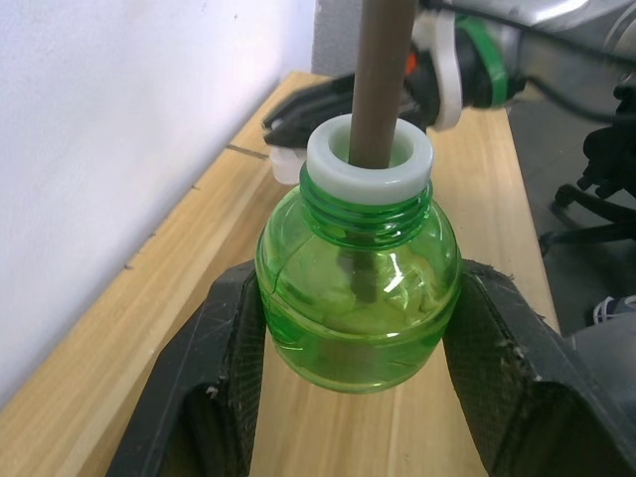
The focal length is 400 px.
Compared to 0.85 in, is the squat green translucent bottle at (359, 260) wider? yes
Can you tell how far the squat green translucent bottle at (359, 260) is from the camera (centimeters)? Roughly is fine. It's about 7 cm away.
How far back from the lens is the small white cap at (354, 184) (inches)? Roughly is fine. It's 2 in away.
